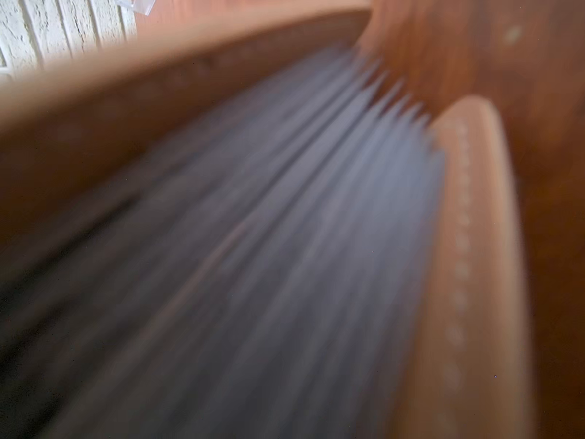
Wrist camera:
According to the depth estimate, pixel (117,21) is 43 centimeters from the camera.
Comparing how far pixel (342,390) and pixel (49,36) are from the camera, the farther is pixel (49,36).
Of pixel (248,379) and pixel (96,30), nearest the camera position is pixel (248,379).
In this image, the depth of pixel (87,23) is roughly 41 centimeters.
